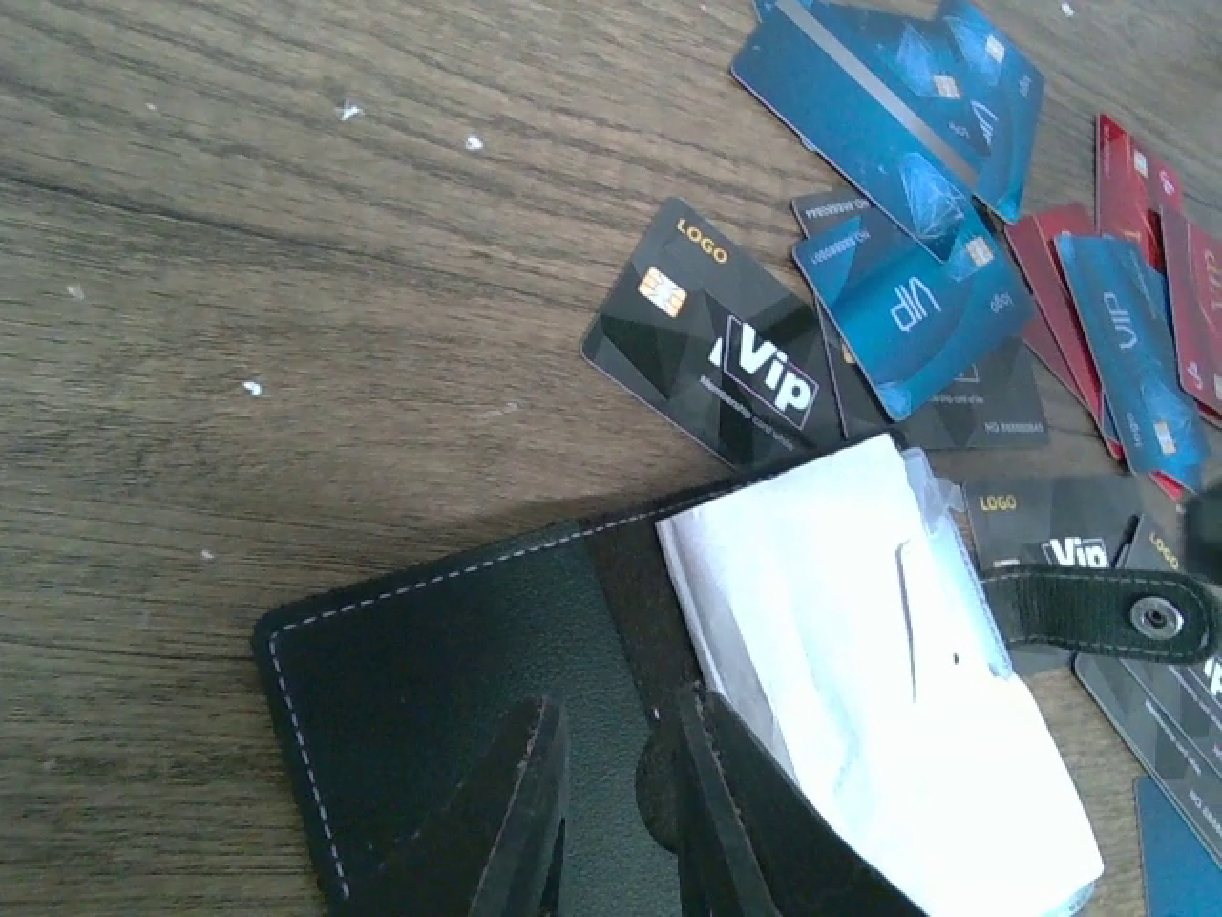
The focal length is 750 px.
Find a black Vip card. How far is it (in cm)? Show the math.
Position in the image: (697, 329)
Edge pixels: (623, 272), (839, 430)
Span in pixels = sqrt((839 - 623)^2 + (430 - 272)^2) = 268 px
Actual span: about 6.8 cm
Distance from the camera = focal length * actual span / span in pixels = 750 * 6.8 / 268 = 19.0 cm
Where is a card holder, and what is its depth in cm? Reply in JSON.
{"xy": [396, 673], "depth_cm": 12.3}
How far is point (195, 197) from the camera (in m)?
0.133
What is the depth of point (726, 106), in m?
0.202
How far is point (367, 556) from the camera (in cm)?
13.1
